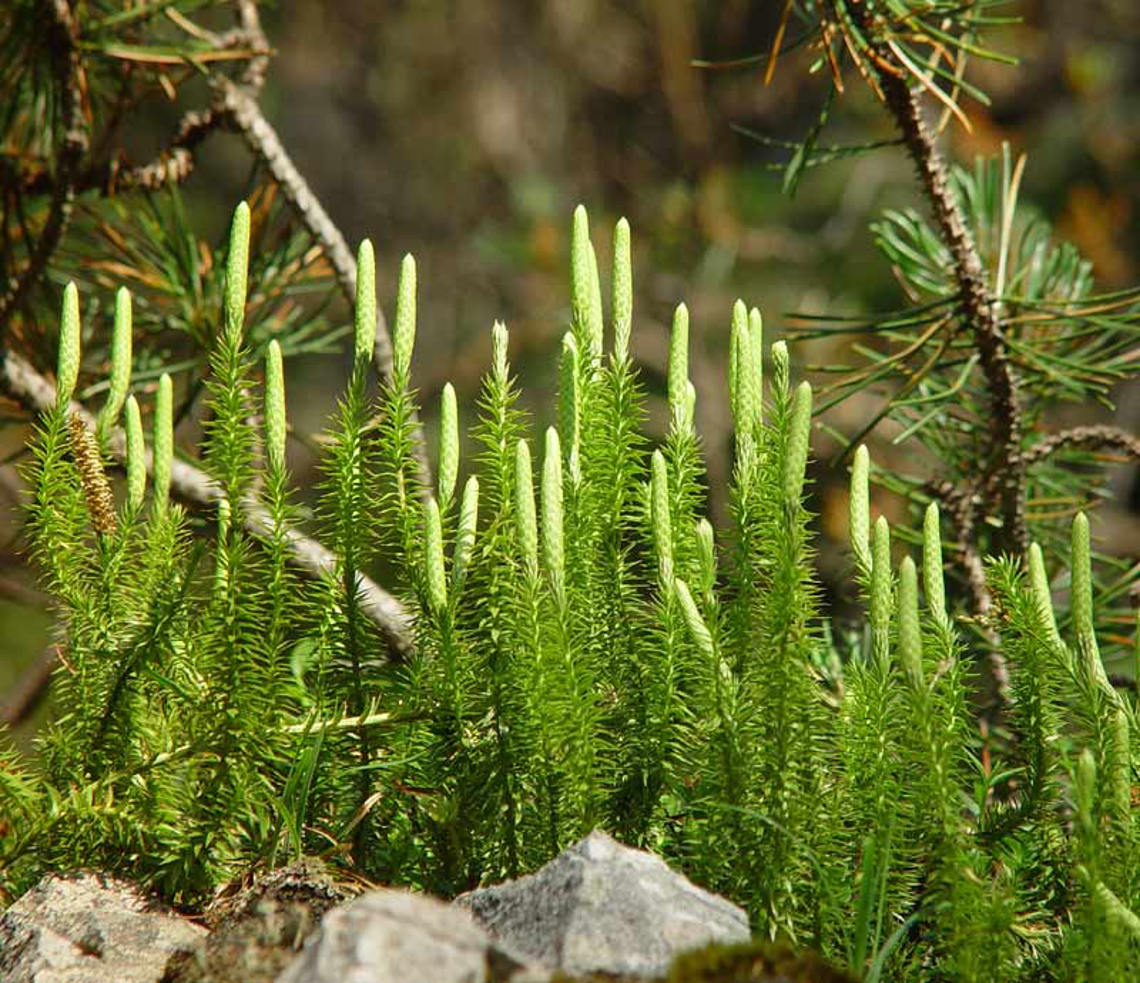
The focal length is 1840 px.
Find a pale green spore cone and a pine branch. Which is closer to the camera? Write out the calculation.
Pale green spore cone: pixel (553, 516), depth: about 29.8 cm
Pine branch: pixel (968, 287), depth: about 38.1 cm
Comparison: 29.8 < 38.1
Closer: pale green spore cone
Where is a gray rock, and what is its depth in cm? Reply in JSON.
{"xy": [603, 911], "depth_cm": 26.8}
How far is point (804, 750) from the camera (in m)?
0.298
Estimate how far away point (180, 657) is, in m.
0.309
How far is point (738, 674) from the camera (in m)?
0.306
